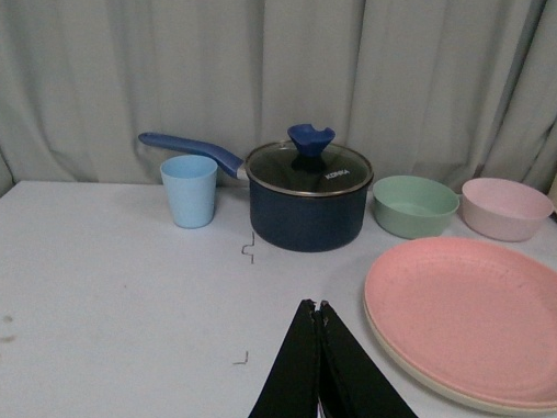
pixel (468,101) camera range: 628 mm.
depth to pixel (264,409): 67 mm.
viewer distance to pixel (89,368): 401 mm.
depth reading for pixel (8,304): 469 mm.
